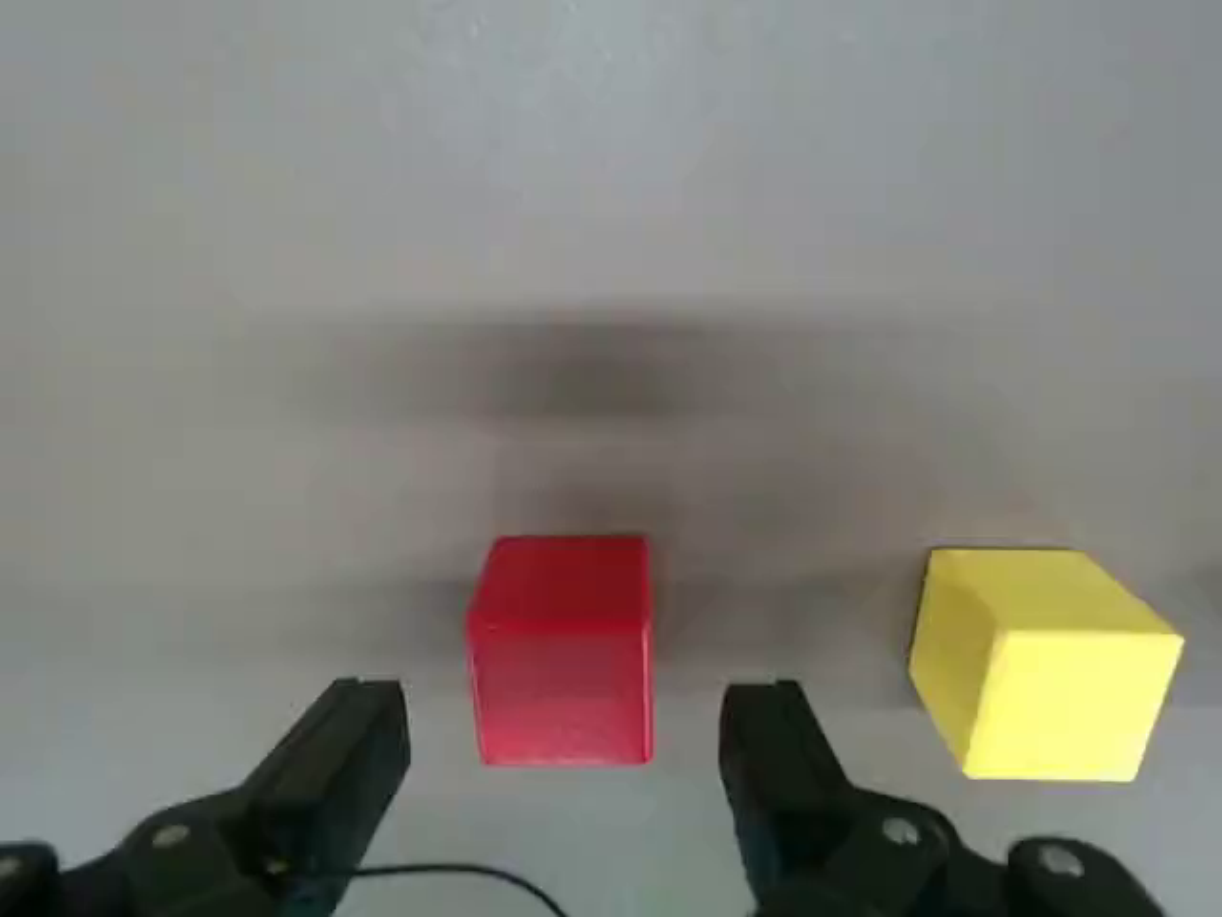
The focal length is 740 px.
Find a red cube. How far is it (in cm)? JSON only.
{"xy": [562, 644], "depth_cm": 18.5}
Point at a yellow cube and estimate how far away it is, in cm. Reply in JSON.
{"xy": [1039, 661], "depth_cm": 19.1}
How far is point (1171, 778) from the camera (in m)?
0.265
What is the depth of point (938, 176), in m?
0.194
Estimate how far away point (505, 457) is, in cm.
22.2
